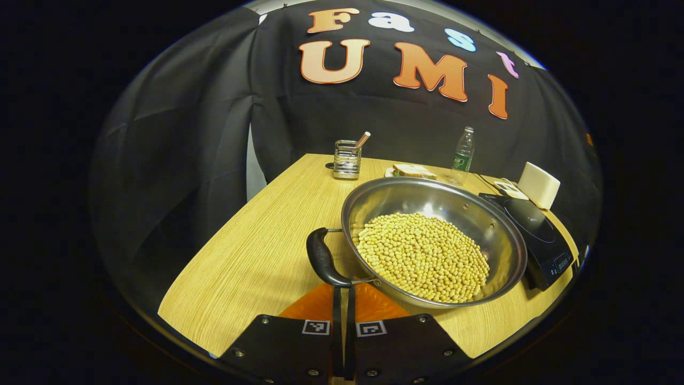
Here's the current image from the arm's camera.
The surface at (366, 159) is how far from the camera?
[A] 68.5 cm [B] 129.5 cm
[A]
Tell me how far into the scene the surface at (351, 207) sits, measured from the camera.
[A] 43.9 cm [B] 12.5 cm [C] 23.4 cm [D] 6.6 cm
[C]
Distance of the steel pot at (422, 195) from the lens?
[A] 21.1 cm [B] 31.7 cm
[B]
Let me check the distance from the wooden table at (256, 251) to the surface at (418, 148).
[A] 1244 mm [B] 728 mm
[B]
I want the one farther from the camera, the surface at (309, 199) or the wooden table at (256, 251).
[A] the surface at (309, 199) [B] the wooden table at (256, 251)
[A]
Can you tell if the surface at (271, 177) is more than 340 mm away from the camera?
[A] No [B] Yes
[B]
